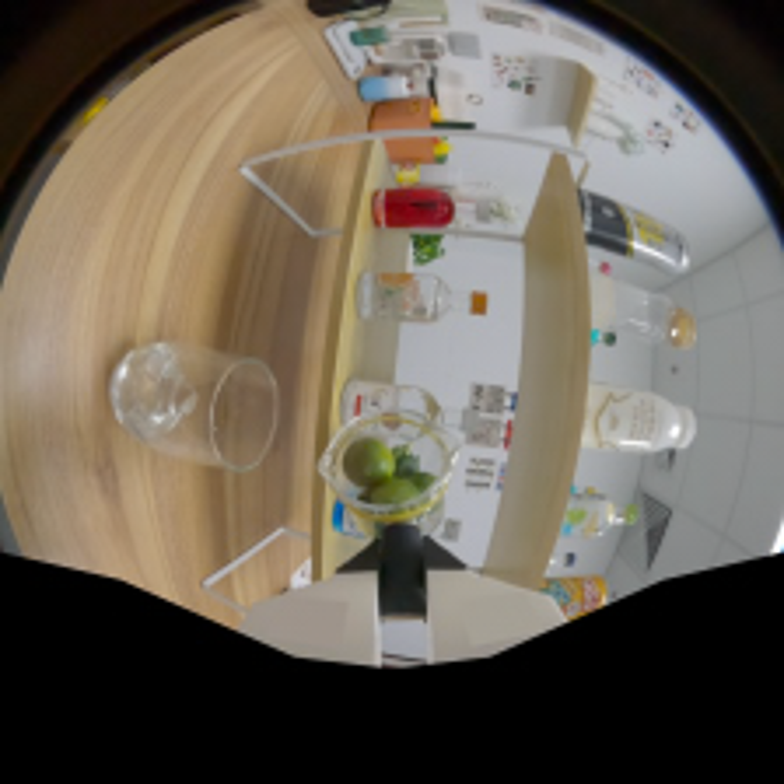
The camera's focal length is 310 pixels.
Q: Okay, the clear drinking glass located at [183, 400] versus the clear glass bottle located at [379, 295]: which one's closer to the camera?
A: clear drinking glass
